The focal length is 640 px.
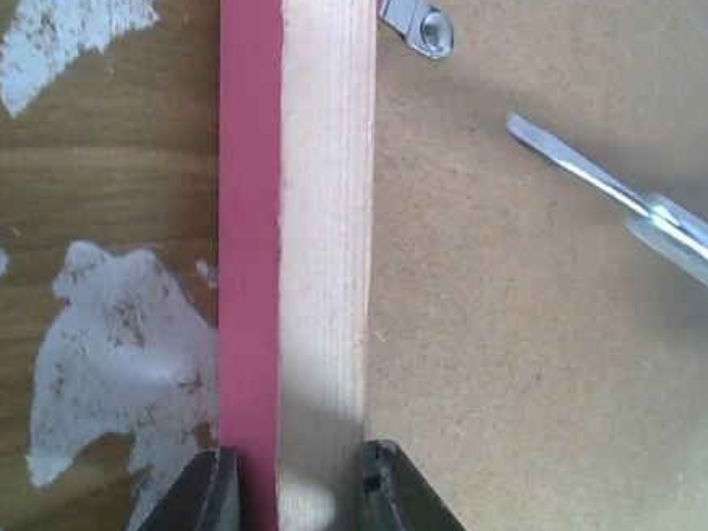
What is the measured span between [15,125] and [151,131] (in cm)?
1.8

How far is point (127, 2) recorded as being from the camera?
0.082 meters

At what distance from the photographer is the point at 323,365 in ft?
0.275

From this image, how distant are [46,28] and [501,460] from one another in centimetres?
10.7

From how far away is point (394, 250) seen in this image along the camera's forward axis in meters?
0.106

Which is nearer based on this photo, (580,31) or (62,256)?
(62,256)

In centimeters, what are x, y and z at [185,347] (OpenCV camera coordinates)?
(-2.5, 1.2, 9.3)

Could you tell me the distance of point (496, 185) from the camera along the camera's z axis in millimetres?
117

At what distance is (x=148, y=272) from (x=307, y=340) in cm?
2.5

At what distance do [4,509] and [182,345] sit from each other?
0.032 meters

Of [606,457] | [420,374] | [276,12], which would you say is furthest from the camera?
[606,457]

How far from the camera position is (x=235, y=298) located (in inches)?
3.51

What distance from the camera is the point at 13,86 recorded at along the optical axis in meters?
0.076

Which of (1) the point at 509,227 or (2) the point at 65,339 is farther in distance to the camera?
(1) the point at 509,227

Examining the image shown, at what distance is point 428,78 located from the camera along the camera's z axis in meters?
0.106

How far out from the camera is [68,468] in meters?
0.085

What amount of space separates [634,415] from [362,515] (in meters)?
0.084

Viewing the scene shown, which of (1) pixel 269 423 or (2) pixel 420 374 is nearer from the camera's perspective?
(1) pixel 269 423

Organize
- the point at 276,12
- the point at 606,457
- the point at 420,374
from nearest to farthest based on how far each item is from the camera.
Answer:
the point at 276,12 < the point at 420,374 < the point at 606,457

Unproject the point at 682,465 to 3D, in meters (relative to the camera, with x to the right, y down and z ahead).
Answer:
(0.079, 0.048, 0.160)

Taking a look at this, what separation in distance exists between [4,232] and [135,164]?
19mm

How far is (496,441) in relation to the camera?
124 millimetres

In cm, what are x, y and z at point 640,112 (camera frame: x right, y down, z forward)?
(6.0, -3.2, 13.8)
